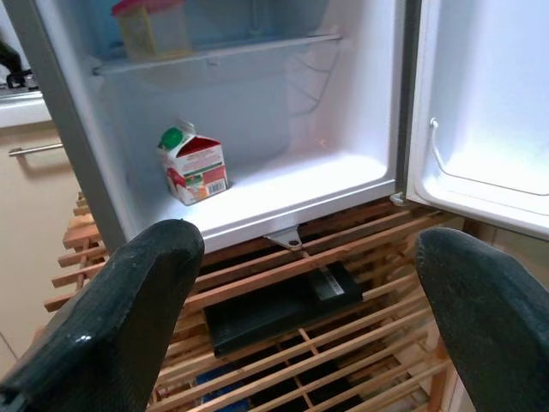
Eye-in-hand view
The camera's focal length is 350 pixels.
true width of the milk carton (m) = 0.080
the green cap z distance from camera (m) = 0.455
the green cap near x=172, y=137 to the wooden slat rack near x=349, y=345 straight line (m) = 0.390
